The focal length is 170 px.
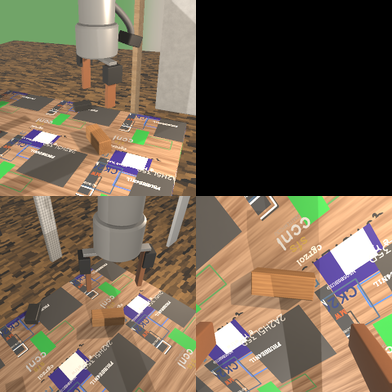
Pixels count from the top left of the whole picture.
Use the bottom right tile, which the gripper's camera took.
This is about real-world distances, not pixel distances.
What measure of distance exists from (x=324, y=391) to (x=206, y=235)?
33.1cm

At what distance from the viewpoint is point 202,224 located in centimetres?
23.2

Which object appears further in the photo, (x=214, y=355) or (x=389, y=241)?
(x=214, y=355)

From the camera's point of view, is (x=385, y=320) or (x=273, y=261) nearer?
(x=273, y=261)

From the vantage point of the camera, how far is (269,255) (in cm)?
24.1

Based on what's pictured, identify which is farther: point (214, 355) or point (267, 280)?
point (214, 355)

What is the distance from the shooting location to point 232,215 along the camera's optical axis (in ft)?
0.74

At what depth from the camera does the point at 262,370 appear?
31.0 centimetres

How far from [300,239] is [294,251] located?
1.9cm

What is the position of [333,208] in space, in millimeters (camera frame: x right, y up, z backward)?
(51, 110, -218)

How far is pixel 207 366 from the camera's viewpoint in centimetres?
31.3

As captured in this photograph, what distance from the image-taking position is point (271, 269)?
9.47 inches

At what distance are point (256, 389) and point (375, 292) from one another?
27.8 centimetres

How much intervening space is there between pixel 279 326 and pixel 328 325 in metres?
0.08

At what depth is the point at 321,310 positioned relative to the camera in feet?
0.87

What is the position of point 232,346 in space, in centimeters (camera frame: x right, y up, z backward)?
(-10.7, -9.1, -29.6)

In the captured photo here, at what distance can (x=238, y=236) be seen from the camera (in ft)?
0.77
